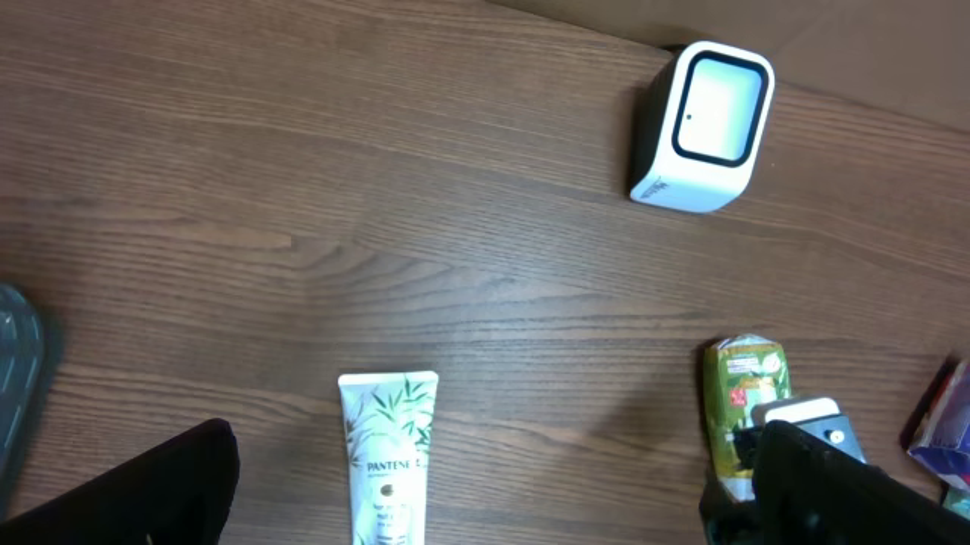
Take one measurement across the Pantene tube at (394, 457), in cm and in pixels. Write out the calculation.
Actual size ≈ 5.9 cm
Edges: (349, 457), (428, 457)
Apparent size = 428 - 349 = 79 px
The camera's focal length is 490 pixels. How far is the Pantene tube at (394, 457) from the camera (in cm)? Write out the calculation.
Depth = focal length × actual size / apparent size = 490 × 5.9 / 79 = 36.6 cm
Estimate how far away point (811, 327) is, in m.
0.478
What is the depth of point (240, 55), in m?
0.410
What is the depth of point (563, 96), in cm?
46.1
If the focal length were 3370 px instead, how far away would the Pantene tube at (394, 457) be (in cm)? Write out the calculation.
Depth = focal length × actual size / apparent size = 3370 × 5.9 / 79 = 251.7 cm
